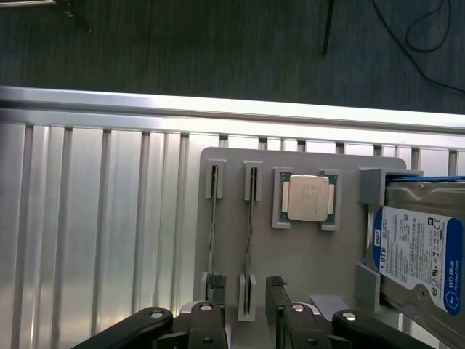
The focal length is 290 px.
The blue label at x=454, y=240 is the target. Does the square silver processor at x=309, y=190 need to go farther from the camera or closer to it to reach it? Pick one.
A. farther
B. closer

B.

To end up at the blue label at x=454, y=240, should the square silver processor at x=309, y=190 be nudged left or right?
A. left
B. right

B.

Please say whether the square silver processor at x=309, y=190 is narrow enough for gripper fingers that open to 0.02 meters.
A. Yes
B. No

B.

